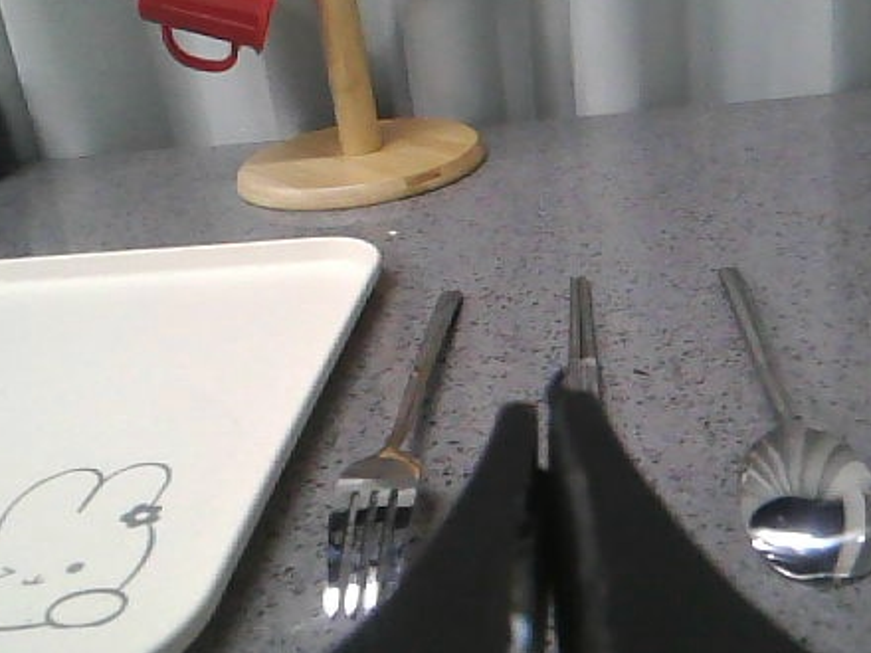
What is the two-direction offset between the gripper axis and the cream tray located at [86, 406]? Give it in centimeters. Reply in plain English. The in-plane displacement from the gripper axis to the cream tray located at [86, 406] amounts to 16.5 cm to the left and 12.2 cm down.
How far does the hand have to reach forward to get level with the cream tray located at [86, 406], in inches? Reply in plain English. The remaining forward travel before the fingers are even with the cream tray located at [86, 406] is 8.1 in.
